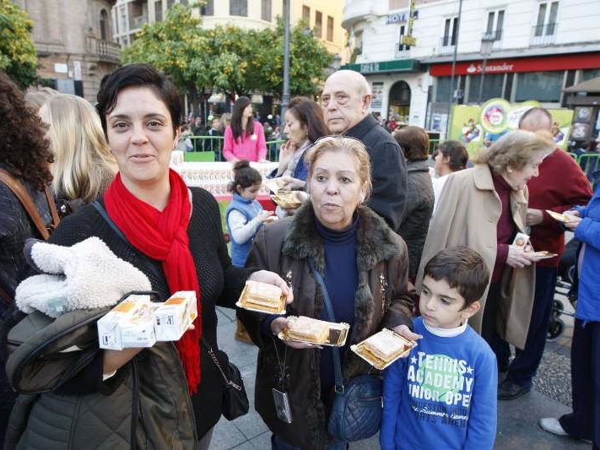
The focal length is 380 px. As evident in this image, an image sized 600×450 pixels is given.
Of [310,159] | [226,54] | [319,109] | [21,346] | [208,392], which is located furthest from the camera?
[226,54]

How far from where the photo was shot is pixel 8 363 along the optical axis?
3.17ft

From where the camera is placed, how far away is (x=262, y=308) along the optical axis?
5.38 ft

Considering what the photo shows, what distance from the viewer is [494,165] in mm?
2911

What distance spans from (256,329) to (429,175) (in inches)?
95.9

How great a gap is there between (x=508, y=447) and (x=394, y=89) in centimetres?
3423

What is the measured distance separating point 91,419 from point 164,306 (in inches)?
14.9

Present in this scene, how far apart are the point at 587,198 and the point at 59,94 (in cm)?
436

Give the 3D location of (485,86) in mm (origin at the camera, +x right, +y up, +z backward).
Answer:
(13426, 10031, -27961)

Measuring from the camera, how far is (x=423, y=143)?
3823 millimetres

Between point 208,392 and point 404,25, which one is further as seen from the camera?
point 404,25

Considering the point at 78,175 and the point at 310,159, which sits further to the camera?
the point at 78,175

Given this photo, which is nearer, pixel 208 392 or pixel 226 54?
pixel 208 392

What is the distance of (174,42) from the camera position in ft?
62.0

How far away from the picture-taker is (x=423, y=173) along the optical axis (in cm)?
369

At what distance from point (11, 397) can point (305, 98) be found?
3.54m

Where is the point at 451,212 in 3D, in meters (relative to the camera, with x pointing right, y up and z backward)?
(1.17, 0.10, -2.97)

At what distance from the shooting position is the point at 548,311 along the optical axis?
3.39 meters

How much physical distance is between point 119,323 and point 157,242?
18.3 inches

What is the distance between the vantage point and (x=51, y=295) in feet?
3.39

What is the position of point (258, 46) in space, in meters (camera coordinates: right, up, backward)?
(-2.44, 10.47, -22.12)

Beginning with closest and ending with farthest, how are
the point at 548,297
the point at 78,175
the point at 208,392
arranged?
the point at 208,392 → the point at 78,175 → the point at 548,297

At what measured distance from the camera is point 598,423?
2.53 meters
